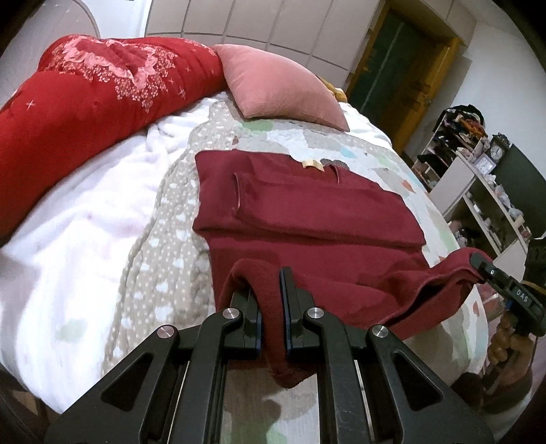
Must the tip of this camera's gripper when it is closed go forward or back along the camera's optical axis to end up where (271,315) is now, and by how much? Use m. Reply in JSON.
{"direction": "back", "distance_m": 0.047}

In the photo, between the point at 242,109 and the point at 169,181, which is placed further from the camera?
the point at 242,109

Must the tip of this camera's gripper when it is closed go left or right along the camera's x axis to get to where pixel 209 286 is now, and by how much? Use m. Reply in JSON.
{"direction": "left", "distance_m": 0.062}

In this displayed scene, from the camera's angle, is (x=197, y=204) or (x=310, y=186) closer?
(x=197, y=204)

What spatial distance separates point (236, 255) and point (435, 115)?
2.884m

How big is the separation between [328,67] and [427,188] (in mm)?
1663

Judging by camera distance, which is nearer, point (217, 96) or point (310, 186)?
point (310, 186)

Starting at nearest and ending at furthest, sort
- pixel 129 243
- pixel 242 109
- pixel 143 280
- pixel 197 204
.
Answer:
pixel 143 280 < pixel 129 243 < pixel 197 204 < pixel 242 109

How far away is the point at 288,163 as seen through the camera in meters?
0.393

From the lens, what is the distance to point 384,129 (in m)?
2.590

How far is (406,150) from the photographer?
2.280 m

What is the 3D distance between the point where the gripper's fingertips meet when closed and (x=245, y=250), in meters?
0.109

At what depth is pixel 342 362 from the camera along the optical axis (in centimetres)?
5.4

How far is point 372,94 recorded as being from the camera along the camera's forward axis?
2.522 metres

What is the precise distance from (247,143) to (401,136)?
106.40 inches

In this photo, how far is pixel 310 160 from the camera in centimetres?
44.7

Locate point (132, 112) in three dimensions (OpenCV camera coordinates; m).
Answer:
(-0.250, -0.202, 0.281)

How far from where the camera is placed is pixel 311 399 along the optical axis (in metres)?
0.146

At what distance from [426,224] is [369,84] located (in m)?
3.077

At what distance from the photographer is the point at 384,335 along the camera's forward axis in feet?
0.214

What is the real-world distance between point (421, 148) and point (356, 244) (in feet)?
8.765

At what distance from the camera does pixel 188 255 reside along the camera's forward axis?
8.53 inches

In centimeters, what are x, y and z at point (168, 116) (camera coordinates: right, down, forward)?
(-23.7, -25.1, 40.5)

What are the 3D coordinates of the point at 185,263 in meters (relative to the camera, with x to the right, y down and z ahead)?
(-0.091, 0.043, 0.209)

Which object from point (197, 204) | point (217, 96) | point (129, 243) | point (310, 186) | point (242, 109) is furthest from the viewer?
point (217, 96)

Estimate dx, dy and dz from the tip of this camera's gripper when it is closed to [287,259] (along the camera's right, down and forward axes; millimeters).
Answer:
(20, 7, 113)

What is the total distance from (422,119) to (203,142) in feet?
9.108
